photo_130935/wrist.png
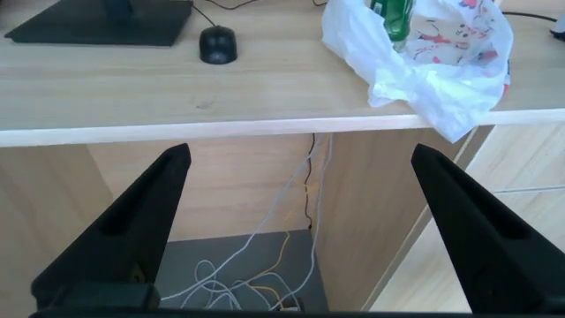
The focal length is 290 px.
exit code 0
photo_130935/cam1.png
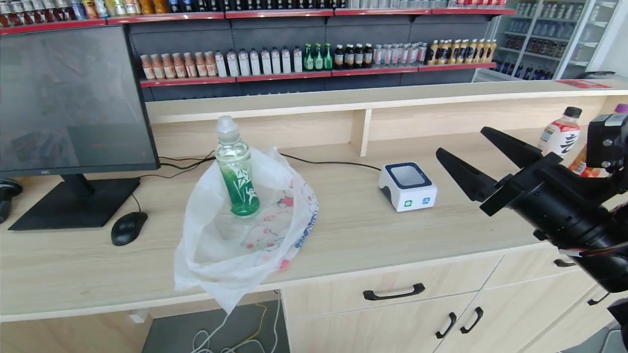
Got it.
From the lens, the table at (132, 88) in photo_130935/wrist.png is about 12.9 inches away.
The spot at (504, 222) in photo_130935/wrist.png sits 3.5 inches from the camera.
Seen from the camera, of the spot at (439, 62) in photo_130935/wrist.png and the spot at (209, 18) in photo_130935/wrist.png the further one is the spot at (209, 18) in photo_130935/wrist.png.
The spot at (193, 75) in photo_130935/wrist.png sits 14.0 inches from the camera.
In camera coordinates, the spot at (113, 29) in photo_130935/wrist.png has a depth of 16.9 inches.
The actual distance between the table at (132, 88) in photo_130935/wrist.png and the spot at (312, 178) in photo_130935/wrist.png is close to 30.0 inches.
